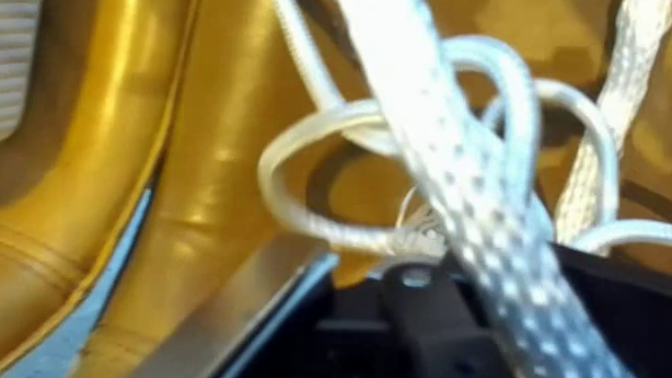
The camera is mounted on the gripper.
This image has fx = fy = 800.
Along the viewing direction, how far away is the point at (420, 348)?
10.3 cm
Along the viewing direction, how far away is the point at (319, 226)?
30.3 cm
Along the viewing direction, how far away is the point at (352, 263)?
30.3 cm
Along the viewing direction, how far away is the point at (304, 33)?
29.7 cm
